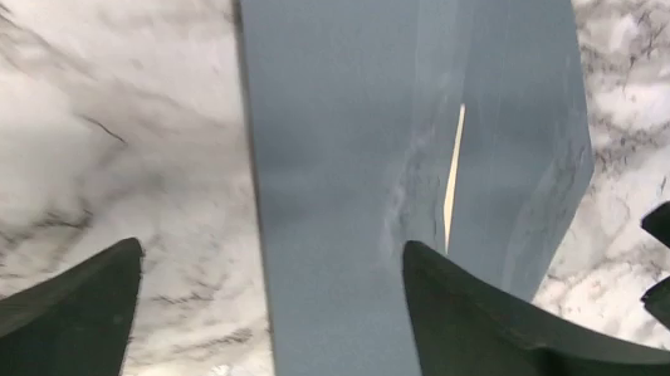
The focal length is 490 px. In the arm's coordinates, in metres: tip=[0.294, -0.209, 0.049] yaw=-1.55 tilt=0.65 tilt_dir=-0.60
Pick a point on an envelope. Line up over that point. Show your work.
Envelope: pixel (365, 171)
Where the gripper would land: (234, 209)
Error right in the picture ≈ 0.053 m
Error up in the picture ≈ 0.008 m
Picture right, in the arm's axes = (cos(yaw), sin(yaw)) = (cos(-1.55), sin(-1.55)) = (0.021, -1.000)
Picture up, in the arm's axes = (-sin(yaw), cos(yaw)) = (1.000, 0.021)
Move = error right · picture right + error up · picture up = 0.053 · (0.021, -1.000) + 0.008 · (1.000, 0.021) = (0.009, -0.053) m
Target = tip + move = (0.294, -0.209) + (0.009, -0.053) = (0.303, -0.262) m
Distance to move = √(0.009² + (-0.053)²) = 0.054 m
Lined up before the move (within 0.02 m)? 0.054 ≥ 0.02, so no
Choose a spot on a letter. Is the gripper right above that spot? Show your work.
Letter: pixel (453, 174)
Where the gripper would land: (234, 209)
Error right in the picture ≈ 0.098 m
Error up in the picture ≈ 0.001 m
Picture right, in the arm's axes = (cos(yaw), sin(yaw)) = (cos(-1.55), sin(-1.55)) = (0.021, -1.000)
Picture up, in the arm's axes = (-sin(yaw), cos(yaw)) = (1.000, 0.021)
Move = error right · picture right + error up · picture up = 0.098 · (0.021, -1.000) + 0.001 · (1.000, 0.021) = (0.003, -0.098) m
Target = tip + move = (0.294, -0.209) + (0.003, -0.098) = (0.297, -0.307) m
Distance to move = √(0.003² + (-0.098)²) = 0.098 m
Lined up (within 0.02 m)? 0.098 ≥ 0.02, so no
